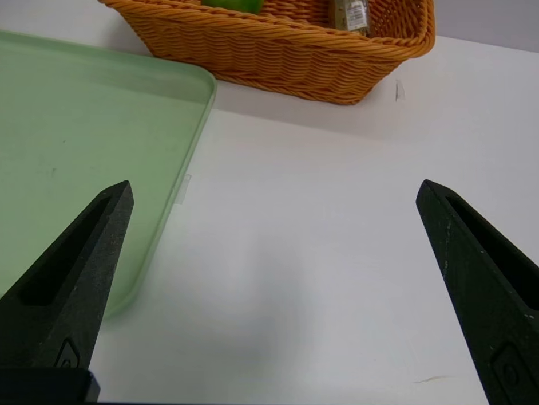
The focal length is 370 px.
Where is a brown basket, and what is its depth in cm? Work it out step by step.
Pixel: (275, 50)
Endpoints: (151, 52), (427, 52)
Span in the image = 427 - 151 = 276 px
Real span ~ 25.7 cm
Distance = focal length * real span / span in the image = 370 * 25.7 / 276 = 34.5 cm
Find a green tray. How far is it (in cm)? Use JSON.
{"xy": [56, 119], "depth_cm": 34.3}
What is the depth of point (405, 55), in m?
0.290
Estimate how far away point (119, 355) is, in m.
0.230
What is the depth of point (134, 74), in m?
0.384
